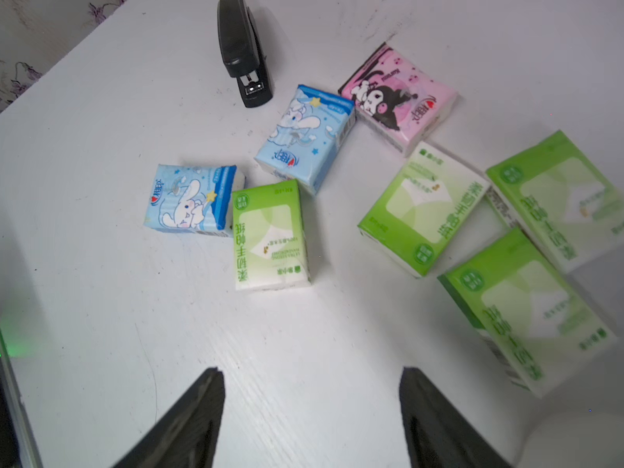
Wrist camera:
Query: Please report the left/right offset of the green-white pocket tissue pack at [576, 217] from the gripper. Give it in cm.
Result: 15.7 cm right
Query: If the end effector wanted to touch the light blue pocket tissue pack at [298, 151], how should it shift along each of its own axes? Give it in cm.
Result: 0.7 cm left, 5.0 cm up, 14.2 cm forward
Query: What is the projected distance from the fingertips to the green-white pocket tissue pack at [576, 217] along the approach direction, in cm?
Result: roughly 7.9 cm
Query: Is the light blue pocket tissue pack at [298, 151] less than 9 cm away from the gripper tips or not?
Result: no
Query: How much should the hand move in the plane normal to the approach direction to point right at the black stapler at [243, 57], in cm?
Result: 5.3 cm left, 11.2 cm up
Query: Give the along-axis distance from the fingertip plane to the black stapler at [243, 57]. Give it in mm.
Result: roughly 191 mm
